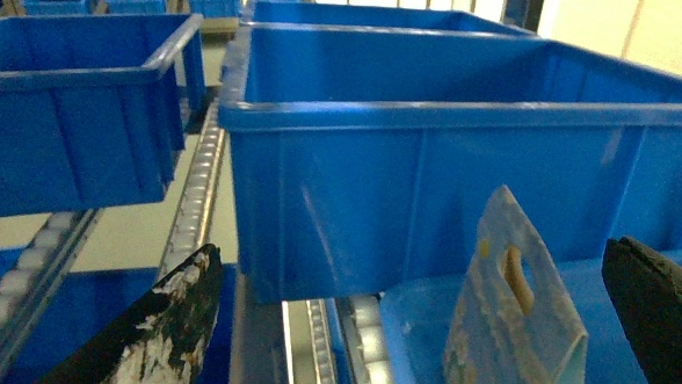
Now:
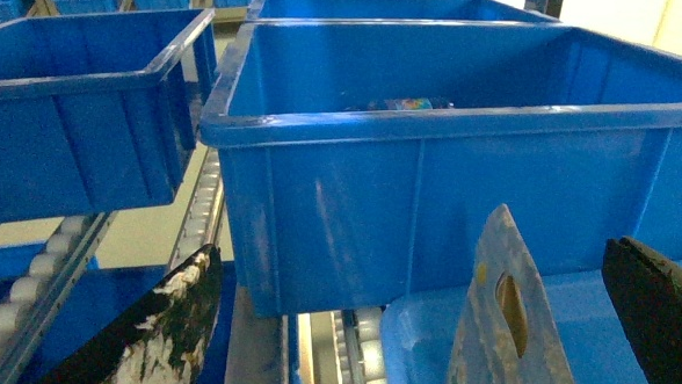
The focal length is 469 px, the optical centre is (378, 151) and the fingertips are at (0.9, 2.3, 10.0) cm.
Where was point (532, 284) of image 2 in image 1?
[536, 251]
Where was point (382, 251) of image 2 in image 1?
[382, 239]
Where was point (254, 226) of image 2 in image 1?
[262, 211]
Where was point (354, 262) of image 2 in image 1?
[355, 250]
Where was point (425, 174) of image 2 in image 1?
[425, 163]
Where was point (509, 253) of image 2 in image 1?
[512, 226]
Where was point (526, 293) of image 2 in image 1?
[530, 259]
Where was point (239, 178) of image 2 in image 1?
[250, 162]
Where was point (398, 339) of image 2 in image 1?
[396, 322]
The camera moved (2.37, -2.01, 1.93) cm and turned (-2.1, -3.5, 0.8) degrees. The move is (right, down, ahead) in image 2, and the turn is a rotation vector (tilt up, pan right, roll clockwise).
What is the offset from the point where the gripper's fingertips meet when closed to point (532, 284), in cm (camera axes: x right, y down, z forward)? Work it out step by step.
Same point in image 1: (536, 251)
Lens distortion: small
Corrected for the turn = (536, 251) rotated by (2.1, 3.5, -0.8) degrees = (569, 233)
Parallax in y = 233 - 284 = -51 px
Pixels from centre = 233 - 151 = 82 px
Depth = (focal length * move down - pixels from centre * move ahead) / parallax = (469 * (-2.01) - 82 * 1.93) / (-51) = (-942.69 - 158.26) / (-51) = -1100.95 / (-51) = 21.6 cm
Right of the camera = (x - centre x) * depth / focal length = (532 - 378) * 21.6 / 469 = 7.1 cm
Down from the camera = (y - centre y) * depth / focal length = (284 - 151) * 21.6 / 469 = 6.1 cm
Offset = (right, down, depth) - fingertips = (7.1, 6.1, 21.6) - (0.9, 2.3, 10.0) = (6.2, 3.8, 11.6) cm
Between the fingers? no
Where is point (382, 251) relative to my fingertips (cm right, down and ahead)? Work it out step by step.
Same point in image 1: (382, 239)
Lens distortion: small
Corrected for the turn = (382, 239) rotated by (2.1, 3.5, -0.8) degrees = (412, 221)
Parallax in x = 412 - 382 = 30 px
Pixels from centre = 412 - 378 = 34 px
Depth = (focal length * move right - pixels from centre * move ahead) / parallax = (469 * 2.37 - 34 * 1.93) / 30 = (1111.53 - 65.62) / 30 = 1045.91 / 30 = 34.9 cm
Right of the camera = (x - centre x) * depth / focal length = (382 - 378) * 34.9 / 469 = 0.3 cm
Down from the camera = (y - centre y) * depth / focal length = (251 - 151) * 34.9 / 469 = 7.4 cm
Offset = (right, down, depth) - fingertips = (0.3, 7.4, 34.9) - (0.9, 2.3, 10.0) = (-0.6, 5.1, 24.9) cm
Between the fingers? no
